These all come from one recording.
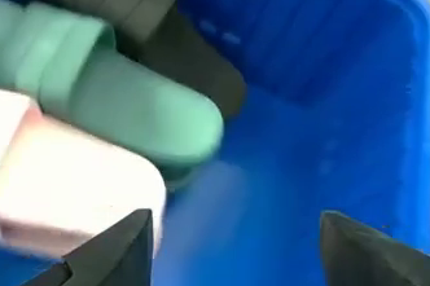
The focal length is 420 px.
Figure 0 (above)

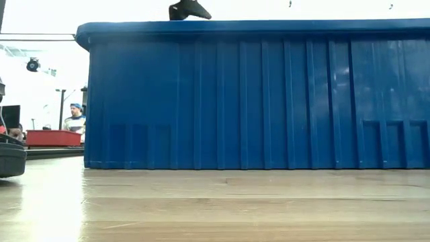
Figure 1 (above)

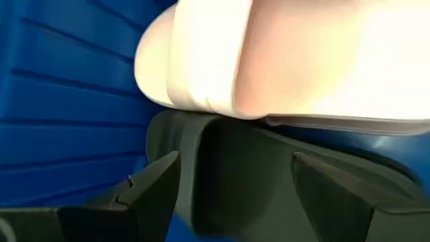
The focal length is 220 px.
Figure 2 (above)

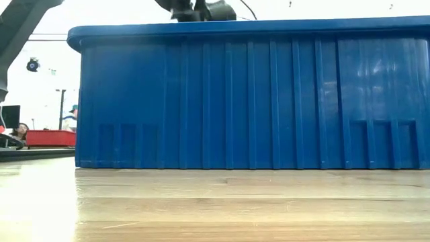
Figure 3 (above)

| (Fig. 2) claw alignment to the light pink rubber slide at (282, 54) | 32 millimetres right, 49 millimetres up |
